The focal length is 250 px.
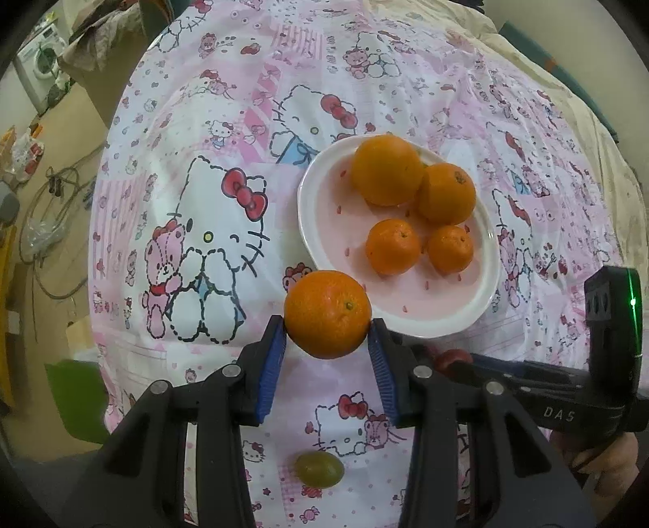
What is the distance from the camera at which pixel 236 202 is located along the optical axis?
174 mm

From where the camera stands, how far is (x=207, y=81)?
0.199 metres

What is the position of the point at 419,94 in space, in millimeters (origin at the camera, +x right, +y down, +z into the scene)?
(143, -255, 302)

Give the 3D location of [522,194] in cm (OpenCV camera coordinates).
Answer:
(27.9, -9.5, 26.6)

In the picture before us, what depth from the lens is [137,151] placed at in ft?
0.627

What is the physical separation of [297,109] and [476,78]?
1.352 feet

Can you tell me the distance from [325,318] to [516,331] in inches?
9.04

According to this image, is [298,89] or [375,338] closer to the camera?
[375,338]

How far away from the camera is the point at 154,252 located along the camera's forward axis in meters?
0.151

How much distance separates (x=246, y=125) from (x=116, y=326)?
0.215m

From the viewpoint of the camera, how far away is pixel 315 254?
0.168 m

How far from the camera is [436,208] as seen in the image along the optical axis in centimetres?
20.1

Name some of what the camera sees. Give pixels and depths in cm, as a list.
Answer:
- white plate [312,227]: 18.1 cm
- green grape [319,470]: 11.8 cm
- pink cartoon cloth [202,227]: 15.8 cm

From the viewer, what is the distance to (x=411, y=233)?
178 mm

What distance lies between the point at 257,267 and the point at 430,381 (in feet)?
0.435

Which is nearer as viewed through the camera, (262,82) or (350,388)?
(350,388)

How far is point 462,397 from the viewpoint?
0.064 m

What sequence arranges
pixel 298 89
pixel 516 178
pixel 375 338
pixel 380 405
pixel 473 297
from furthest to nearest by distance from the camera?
pixel 516 178 > pixel 298 89 > pixel 473 297 > pixel 380 405 > pixel 375 338
